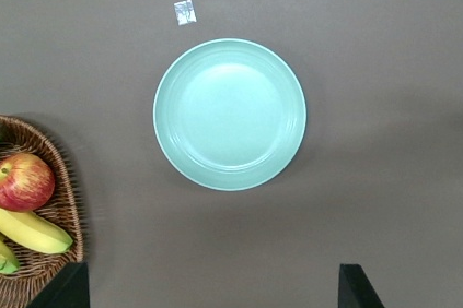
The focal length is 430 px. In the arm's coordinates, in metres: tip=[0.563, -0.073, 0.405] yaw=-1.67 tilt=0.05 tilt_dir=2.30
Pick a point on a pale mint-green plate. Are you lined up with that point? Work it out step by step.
Pale mint-green plate: at (229, 114)
Where the gripper would land: (245, 120)
Offset right in the image ~ -0.022 m
Offset up in the image ~ 0.009 m
Image right, in the arm's axes = (cos(yaw), sin(yaw)) = (cos(-1.67), sin(-1.67)) = (-0.099, -0.995)
Image up, in the arm's axes = (-sin(yaw), cos(yaw)) = (0.995, -0.099)
Move = offset right * image right + offset up * image up = -0.022 * (-0.099, -0.995) + 0.009 * (0.995, -0.099) = (0.011, 0.021) m
Target = tip + move = (0.563, -0.073) + (0.011, 0.021) = (0.574, -0.052) m
Length of the move = sqrt(0.011**2 + 0.021**2) = 0.024 m
Lined up (within 0.02 m)? 0.024 >= 0.02, so no
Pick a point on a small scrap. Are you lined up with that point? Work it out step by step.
Small scrap: at (183, 12)
Where the gripper would land: (245, 120)
Offset right in the image ~ -0.080 m
Offset up in the image ~ 0.144 m
Image right, in the arm's axes = (cos(yaw), sin(yaw)) = (cos(-1.67), sin(-1.67)) = (-0.099, -0.995)
Image up, in the arm's axes = (-sin(yaw), cos(yaw)) = (0.995, -0.099)
Move = offset right * image right + offset up * image up = -0.080 * (-0.099, -0.995) + 0.144 * (0.995, -0.099) = (0.151, 0.065) m
Target = tip + move = (0.563, -0.073) + (0.151, 0.065) = (0.714, -0.008) m
Length of the move = sqrt(0.151**2 + 0.065**2) = 0.164 m
Lined up (within 0.02 m)? 0.164 >= 0.02, so no
